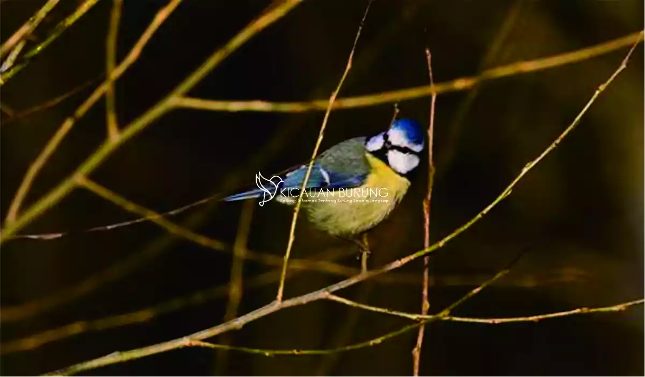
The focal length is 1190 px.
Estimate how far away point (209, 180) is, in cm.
81.3
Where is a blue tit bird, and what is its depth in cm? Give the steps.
Pixel: (352, 180)
Endpoints: (226, 200), (424, 148)
Span in pixels = √((424 - 226)² + (200 - 148)²) = 205 px
True span ≈ 10.5 cm
Distance from the camera = focal length · true span / span in pixels = 1190 · 10.5 / 205 = 61.0 cm
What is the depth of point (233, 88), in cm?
77.5
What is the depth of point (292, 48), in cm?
80.3
